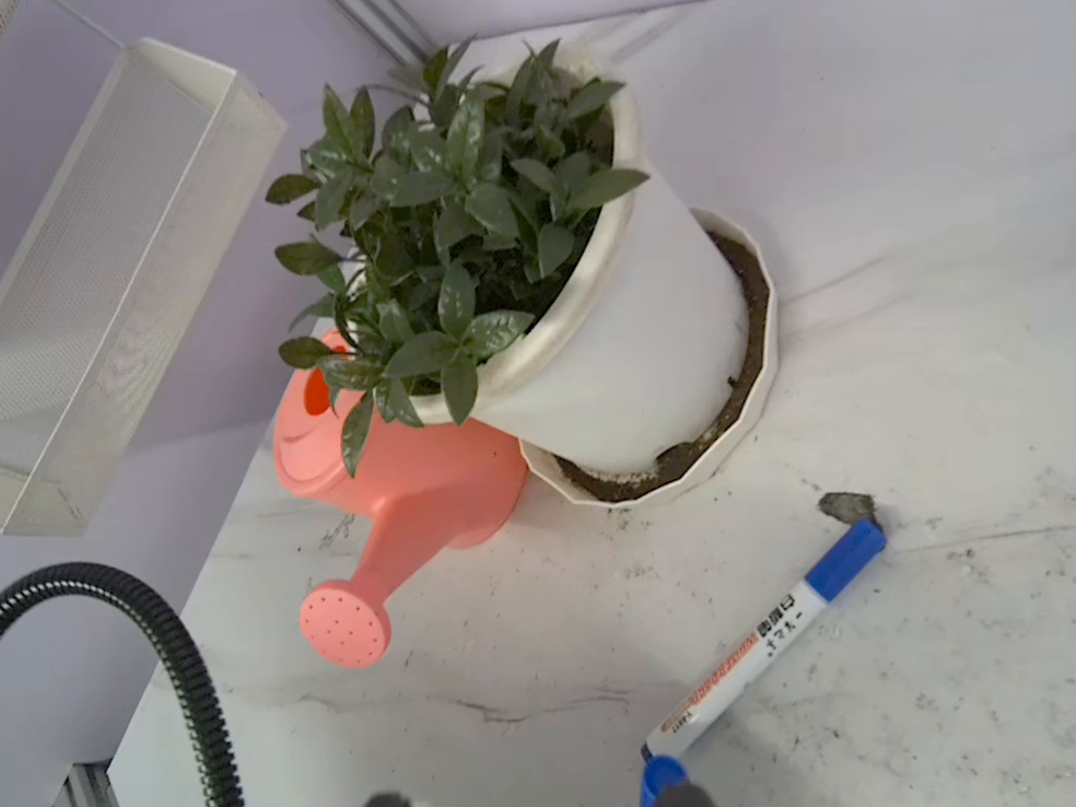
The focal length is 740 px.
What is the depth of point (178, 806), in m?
0.569
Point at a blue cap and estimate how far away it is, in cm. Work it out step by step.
Location: (864, 541)
Edge pixels: (814, 590), (879, 526)
Span in the image = sqrt((879 - 814)**2 + (590 - 526)**2) = 91 px
Real span ~ 3.5 cm
Depth = focal length * real span / span in the image = 740 * 3.5 / 91 = 28.5 cm
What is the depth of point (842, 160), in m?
0.376
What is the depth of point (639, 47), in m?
0.511
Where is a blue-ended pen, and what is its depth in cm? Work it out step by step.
Location: (806, 600)
Edge pixels: (652, 757), (878, 526)
Span in the image = sqrt((878 - 652)**2 + (757 - 526)**2) = 323 px
Real span ~ 13.3 cm
Depth = focal length * real span / span in the image = 740 * 13.3 / 323 = 30.5 cm
